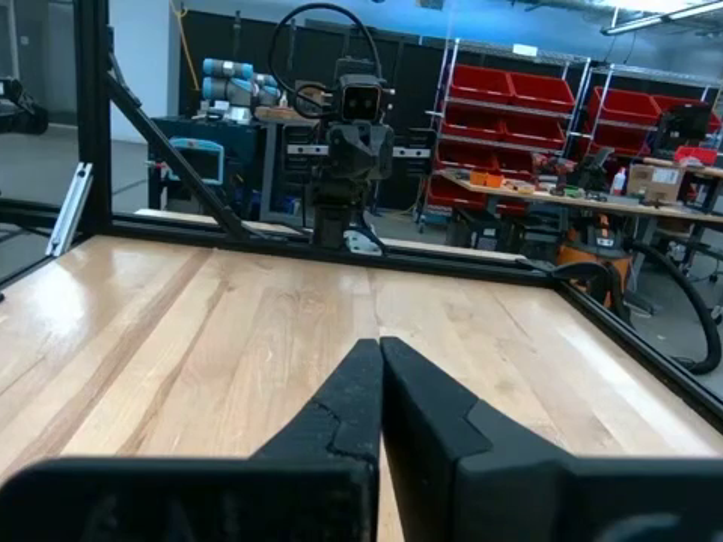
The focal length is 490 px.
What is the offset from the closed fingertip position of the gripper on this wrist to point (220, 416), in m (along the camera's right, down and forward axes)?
(-0.111, 0.092, 0.258)

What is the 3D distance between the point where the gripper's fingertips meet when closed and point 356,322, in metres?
0.45

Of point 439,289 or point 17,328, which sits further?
point 439,289

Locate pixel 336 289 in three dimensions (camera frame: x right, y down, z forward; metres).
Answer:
(-0.034, 0.025, 0.645)

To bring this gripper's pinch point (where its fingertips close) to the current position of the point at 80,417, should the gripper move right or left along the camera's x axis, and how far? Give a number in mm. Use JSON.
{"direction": "left", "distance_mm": 207}

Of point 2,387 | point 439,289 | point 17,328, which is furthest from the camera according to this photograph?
point 439,289

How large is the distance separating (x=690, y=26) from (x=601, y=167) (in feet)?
6.49

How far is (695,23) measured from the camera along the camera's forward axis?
4145 millimetres

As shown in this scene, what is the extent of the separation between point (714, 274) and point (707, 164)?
80.2cm

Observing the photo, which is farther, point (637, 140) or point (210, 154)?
point (637, 140)

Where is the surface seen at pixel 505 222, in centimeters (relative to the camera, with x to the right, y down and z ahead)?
(85.5, -29.3, 300.2)

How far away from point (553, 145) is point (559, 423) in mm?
3587

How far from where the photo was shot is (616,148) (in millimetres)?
3795

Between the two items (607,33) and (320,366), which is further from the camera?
(607,33)

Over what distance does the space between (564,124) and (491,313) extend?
356.3 centimetres

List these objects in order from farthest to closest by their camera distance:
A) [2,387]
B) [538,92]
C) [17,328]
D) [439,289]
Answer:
1. [538,92]
2. [439,289]
3. [17,328]
4. [2,387]

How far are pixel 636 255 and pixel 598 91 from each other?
1294mm

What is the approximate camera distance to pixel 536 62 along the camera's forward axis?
3.76m

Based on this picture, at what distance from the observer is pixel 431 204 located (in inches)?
140.07

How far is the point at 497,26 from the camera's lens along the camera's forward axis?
403.3 centimetres

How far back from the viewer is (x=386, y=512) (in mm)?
309

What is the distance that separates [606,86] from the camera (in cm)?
370.5

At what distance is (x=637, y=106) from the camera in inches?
147.38

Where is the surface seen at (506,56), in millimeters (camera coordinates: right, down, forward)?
(1081, -1608, 3748)

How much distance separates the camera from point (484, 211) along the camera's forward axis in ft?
10.36

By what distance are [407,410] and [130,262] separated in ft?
2.07

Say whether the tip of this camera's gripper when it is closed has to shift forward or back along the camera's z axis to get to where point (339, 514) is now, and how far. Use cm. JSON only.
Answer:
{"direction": "back", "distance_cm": 7.3}
